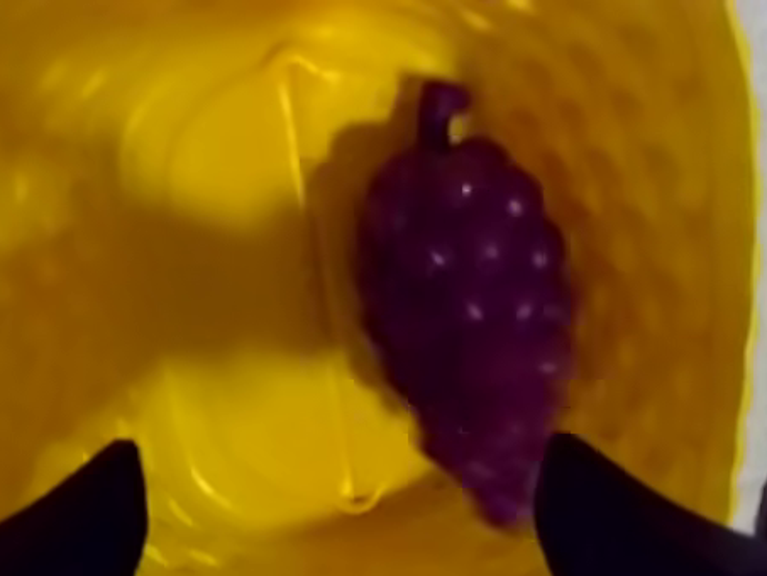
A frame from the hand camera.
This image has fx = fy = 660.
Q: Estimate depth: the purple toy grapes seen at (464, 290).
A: About 17.6 centimetres
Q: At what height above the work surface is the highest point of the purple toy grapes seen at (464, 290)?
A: About 5.8 centimetres
